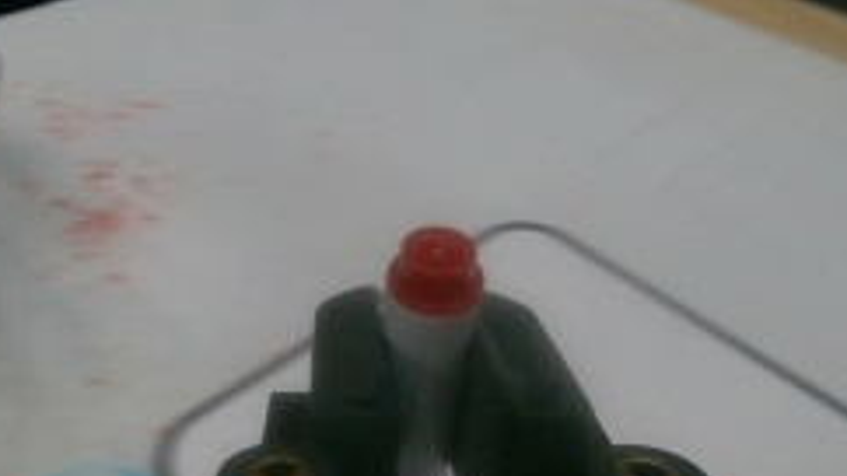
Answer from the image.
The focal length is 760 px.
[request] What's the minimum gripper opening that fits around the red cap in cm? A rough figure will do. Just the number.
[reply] 1
